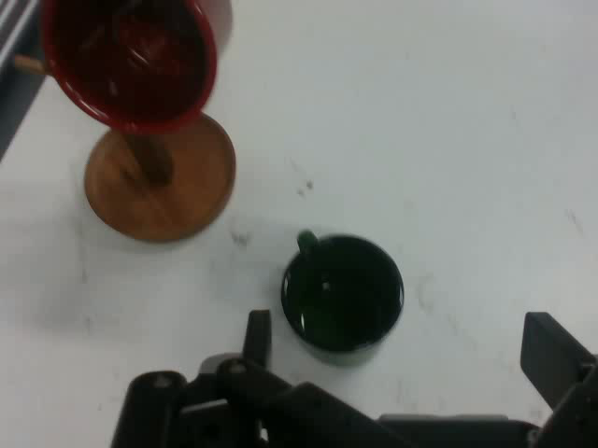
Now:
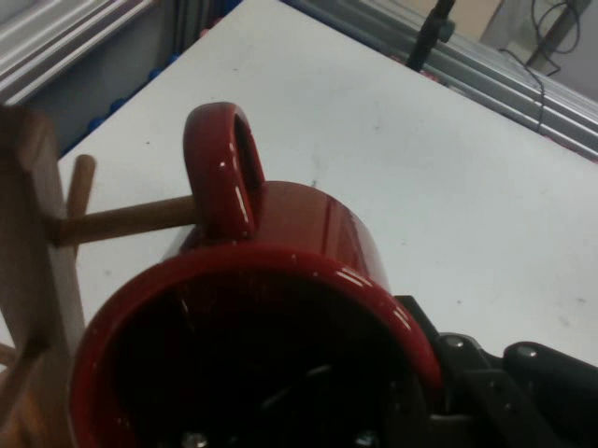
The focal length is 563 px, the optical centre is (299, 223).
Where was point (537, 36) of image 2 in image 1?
out of view
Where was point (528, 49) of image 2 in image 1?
out of view
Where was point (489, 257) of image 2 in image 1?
out of view
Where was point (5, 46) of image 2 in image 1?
out of view
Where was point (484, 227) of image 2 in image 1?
out of view
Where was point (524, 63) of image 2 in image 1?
out of view
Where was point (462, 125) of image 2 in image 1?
out of view
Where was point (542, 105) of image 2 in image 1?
out of view
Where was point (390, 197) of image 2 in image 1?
out of view
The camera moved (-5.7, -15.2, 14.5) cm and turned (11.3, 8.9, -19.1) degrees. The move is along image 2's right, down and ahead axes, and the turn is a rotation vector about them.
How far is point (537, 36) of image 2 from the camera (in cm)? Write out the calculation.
Same point in image 1: out of view, so can't triangulate
Estimated depth ~ 92.3 cm
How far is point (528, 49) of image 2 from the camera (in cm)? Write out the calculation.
Same point in image 1: out of view, so can't triangulate
Estimated depth ~ 94.6 cm
